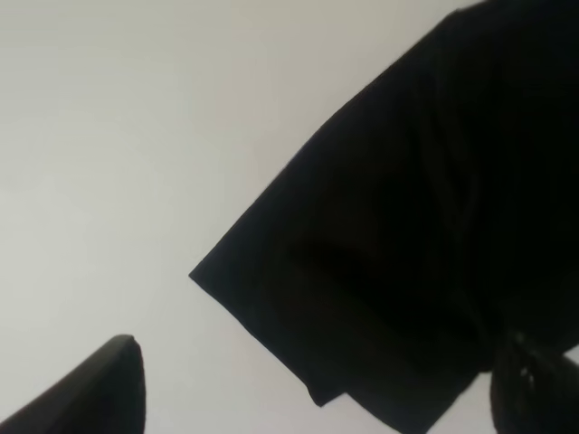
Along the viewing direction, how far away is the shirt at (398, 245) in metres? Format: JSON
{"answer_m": 0.255}
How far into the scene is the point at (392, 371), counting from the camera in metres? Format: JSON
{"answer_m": 0.267}
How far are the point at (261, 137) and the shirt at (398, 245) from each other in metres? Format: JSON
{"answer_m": 0.080}
